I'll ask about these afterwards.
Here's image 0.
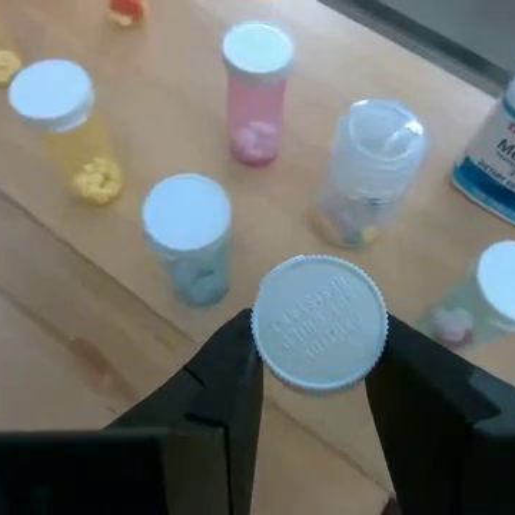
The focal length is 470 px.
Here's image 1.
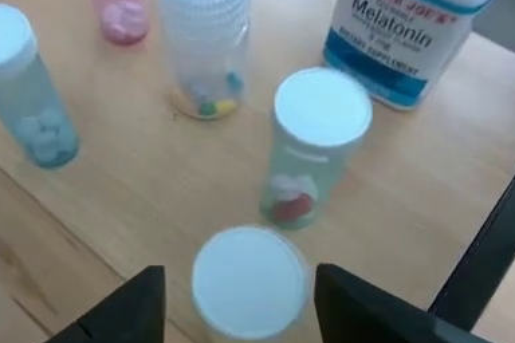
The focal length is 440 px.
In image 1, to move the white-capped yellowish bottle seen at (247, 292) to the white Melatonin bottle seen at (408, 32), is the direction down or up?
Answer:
up
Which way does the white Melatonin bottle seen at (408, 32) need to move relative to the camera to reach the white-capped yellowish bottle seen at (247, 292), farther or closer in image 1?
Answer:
closer
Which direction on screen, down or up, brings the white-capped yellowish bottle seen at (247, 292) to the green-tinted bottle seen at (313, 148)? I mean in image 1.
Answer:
up
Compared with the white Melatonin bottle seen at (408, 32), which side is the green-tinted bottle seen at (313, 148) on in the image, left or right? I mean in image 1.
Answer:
left
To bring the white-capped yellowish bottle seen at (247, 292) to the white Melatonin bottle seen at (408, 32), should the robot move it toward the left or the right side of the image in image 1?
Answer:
right
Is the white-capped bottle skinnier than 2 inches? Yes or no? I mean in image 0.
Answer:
Yes
